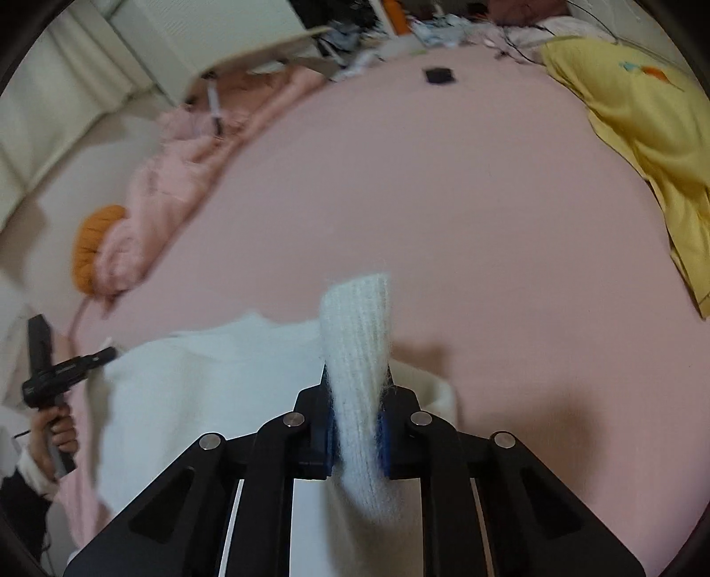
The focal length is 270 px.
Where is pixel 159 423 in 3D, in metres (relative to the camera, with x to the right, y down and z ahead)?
(-0.197, 0.128, 0.204)

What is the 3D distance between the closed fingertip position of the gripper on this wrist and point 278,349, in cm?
8.0

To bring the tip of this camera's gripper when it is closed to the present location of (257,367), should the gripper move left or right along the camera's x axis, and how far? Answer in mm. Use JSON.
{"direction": "left", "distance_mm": 72}

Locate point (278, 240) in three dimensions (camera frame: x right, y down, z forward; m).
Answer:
(-0.081, -0.062, 0.285)

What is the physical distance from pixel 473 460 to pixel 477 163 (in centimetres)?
27.1

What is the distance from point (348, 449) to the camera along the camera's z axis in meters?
0.084

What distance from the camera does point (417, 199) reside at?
237mm

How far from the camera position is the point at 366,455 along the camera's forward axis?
83 mm

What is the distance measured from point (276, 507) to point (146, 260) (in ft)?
2.019

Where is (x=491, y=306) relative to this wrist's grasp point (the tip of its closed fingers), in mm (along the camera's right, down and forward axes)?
(88, -31, 30)

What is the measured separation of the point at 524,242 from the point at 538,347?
0.272 ft

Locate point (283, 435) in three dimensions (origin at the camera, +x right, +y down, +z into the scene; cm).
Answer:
(-2.1, 4.1, 7.2)

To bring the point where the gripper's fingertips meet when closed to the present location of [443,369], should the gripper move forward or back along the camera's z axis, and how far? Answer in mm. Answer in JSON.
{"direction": "forward", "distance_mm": 23}

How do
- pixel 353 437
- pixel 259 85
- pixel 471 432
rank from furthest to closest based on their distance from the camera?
1. pixel 259 85
2. pixel 471 432
3. pixel 353 437

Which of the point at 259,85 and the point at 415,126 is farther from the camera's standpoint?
the point at 259,85

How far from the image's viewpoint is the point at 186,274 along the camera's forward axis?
1.124 ft

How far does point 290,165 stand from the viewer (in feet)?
1.295

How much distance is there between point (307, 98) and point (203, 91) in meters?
0.412

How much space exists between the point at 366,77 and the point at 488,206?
2.464 ft

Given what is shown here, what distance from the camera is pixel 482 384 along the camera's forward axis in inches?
5.40

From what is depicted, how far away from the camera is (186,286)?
0.324 metres

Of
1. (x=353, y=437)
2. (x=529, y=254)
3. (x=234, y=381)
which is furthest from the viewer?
(x=234, y=381)

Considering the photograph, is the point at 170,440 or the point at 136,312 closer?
the point at 170,440

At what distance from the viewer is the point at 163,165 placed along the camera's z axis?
1.591 ft

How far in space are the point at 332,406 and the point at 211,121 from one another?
878 mm

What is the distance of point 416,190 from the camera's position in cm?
24.5

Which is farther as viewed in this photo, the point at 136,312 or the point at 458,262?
the point at 136,312
